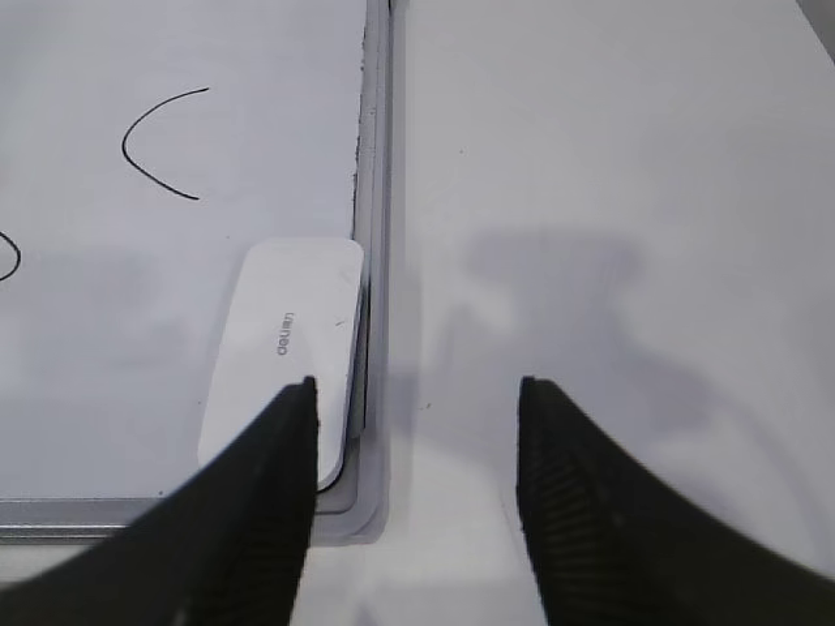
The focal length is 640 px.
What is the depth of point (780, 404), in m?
0.318
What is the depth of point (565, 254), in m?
0.371
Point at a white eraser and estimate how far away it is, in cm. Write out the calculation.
Location: (294, 313)
Opposite edges: (221, 343), (351, 367)
Size in the image = sqrt((351 - 221)^2 + (367 - 343)^2) = 132 px
Real size ≈ 6.2 cm
Depth = focal length * real size / size in the image = 640 * 6.2 / 132 = 30.1 cm
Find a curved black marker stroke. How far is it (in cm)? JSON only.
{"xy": [204, 90], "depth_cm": 44.8}
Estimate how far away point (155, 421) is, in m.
0.309
